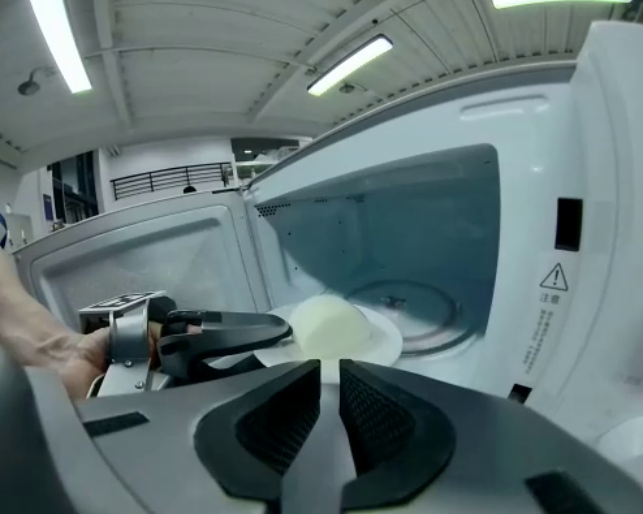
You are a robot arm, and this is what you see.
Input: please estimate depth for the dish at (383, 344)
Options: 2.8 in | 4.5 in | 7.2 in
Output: 7.2 in
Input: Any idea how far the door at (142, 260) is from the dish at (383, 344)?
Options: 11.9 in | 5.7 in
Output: 11.9 in
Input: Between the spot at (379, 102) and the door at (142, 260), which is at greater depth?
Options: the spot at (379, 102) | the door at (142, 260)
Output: the spot at (379, 102)
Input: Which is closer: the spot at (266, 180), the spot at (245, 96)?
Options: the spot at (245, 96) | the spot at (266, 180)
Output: the spot at (266, 180)
